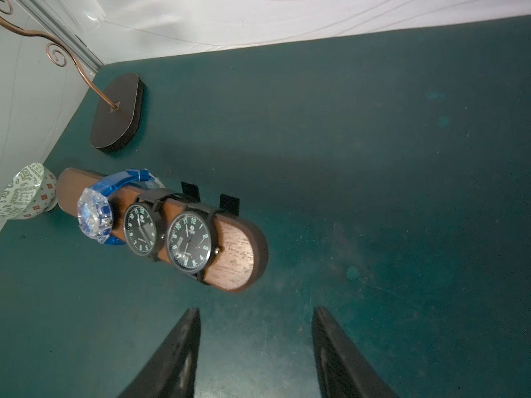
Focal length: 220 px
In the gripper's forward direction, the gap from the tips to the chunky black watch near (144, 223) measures 8 centimetres.
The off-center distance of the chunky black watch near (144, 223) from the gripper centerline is 8 centimetres left.
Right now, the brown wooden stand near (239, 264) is 5 centimetres from the gripper tips.
